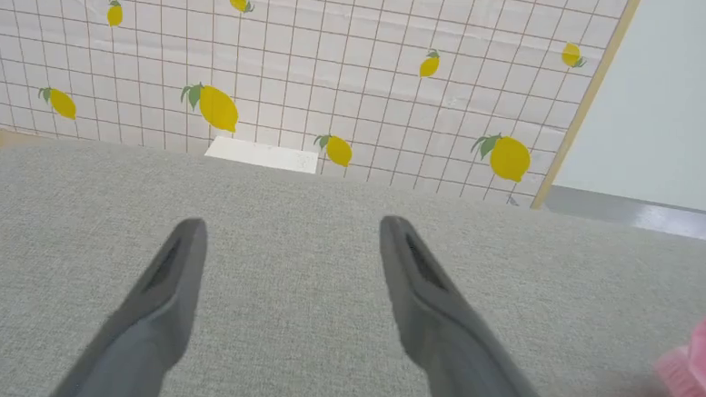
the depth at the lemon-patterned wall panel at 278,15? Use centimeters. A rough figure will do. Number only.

79

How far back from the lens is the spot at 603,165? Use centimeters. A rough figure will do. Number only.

116

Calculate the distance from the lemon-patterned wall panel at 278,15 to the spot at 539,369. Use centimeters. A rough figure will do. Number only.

72

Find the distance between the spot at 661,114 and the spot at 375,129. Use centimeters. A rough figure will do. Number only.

66

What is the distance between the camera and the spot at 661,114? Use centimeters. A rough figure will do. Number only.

109

